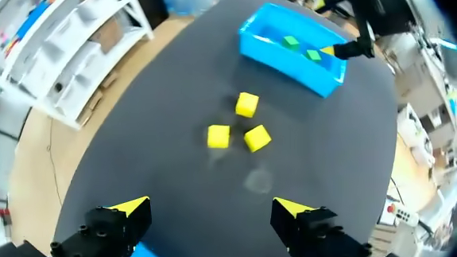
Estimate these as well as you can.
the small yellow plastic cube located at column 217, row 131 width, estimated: 34 mm
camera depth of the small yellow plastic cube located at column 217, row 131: 271 mm
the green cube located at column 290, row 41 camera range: 303 mm
